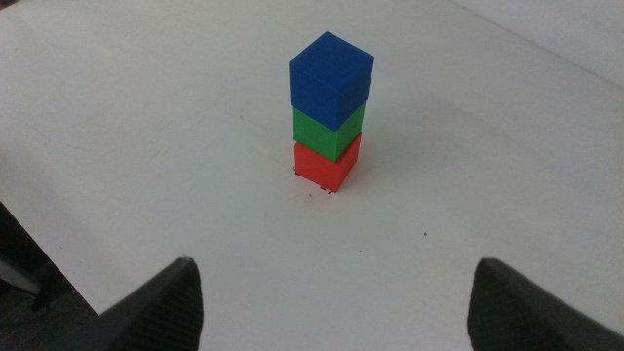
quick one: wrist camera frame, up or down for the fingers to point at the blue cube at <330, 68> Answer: up
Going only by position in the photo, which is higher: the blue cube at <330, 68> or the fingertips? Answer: the blue cube at <330, 68>
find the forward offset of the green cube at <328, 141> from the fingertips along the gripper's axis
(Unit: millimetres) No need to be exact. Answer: about 284 mm
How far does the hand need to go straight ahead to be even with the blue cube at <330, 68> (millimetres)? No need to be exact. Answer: about 250 mm
